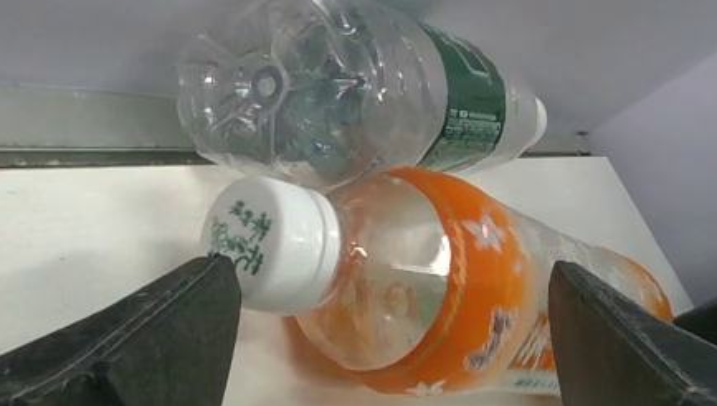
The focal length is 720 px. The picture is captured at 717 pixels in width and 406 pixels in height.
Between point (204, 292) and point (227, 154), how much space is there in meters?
0.084

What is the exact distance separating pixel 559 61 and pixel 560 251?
0.239 m

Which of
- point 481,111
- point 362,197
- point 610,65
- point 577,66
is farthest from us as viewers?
point 610,65

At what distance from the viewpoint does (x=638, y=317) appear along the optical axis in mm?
103

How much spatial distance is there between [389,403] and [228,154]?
0.305ft

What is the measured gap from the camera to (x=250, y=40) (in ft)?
0.663

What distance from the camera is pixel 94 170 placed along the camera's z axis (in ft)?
0.619

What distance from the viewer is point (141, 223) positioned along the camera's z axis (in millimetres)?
191

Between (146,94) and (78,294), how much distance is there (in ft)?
0.276

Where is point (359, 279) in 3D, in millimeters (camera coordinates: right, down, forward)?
(1, 18, 172)

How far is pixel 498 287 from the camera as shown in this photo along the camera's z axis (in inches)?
7.41

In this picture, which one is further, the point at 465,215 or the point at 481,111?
the point at 481,111

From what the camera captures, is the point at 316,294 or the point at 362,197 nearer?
the point at 316,294

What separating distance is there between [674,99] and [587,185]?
7.29 inches

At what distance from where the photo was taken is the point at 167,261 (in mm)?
190

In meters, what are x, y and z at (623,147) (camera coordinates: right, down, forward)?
(0.265, -0.055, 0.695)

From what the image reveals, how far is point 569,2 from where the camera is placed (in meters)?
0.356

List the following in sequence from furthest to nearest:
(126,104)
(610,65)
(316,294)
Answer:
(610,65) → (126,104) → (316,294)

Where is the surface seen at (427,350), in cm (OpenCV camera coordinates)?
(1.7, 3.7, 17.8)

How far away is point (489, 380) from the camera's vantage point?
0.205 metres

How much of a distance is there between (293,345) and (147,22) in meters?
0.100

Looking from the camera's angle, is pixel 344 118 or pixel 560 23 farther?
pixel 560 23

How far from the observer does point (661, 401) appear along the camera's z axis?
0.078 meters
